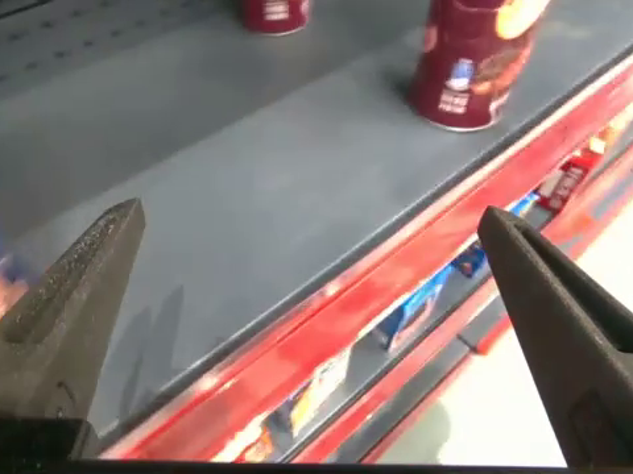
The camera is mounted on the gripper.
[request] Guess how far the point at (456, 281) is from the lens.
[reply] Approx. 0.732 m
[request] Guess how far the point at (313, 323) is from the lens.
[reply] Approx. 0.224 m
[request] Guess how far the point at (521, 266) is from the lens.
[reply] Approx. 0.110 m
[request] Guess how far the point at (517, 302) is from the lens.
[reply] Approx. 0.112 m
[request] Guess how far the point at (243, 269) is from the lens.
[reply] Approx. 0.231 m
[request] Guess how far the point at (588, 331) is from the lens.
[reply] Approx. 0.086 m
